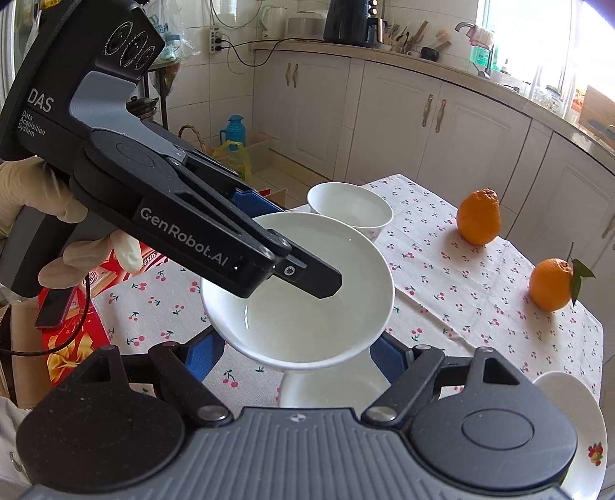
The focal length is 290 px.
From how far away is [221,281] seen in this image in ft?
0.294

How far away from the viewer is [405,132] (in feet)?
3.470

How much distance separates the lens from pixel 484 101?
734 mm

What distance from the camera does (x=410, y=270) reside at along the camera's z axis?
356 millimetres

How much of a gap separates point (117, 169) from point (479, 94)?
112.7 centimetres

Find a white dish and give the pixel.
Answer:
(326, 388)

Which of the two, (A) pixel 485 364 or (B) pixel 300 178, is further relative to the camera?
(B) pixel 300 178

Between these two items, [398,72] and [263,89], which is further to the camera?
[263,89]

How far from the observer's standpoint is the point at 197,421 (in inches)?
2.07

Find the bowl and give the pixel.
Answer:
(299, 292)

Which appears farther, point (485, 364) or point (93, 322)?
point (93, 322)

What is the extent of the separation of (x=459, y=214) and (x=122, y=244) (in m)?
0.467

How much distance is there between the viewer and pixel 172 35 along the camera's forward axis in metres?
0.791

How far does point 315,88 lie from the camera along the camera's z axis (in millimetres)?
1291

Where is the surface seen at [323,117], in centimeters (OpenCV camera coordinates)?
(13.2, -75.9, 134.7)

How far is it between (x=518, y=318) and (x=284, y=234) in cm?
35.4

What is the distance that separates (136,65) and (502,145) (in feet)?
3.592

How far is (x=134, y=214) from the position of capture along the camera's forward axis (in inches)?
2.96

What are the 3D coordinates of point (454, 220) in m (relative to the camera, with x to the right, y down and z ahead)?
(0.285, -0.078, 0.465)
